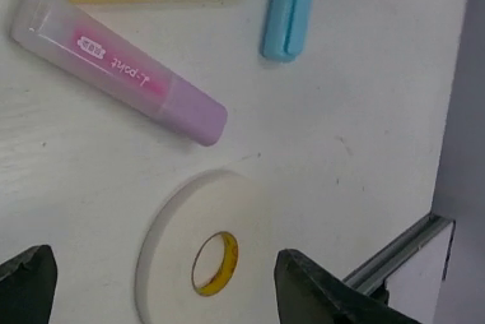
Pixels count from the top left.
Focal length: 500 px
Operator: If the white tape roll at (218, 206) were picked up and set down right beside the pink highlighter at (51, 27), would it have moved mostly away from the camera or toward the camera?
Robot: Toward the camera.
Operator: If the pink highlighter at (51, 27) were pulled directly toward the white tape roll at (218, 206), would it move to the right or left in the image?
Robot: Right.
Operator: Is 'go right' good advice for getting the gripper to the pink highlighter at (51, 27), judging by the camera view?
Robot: No.
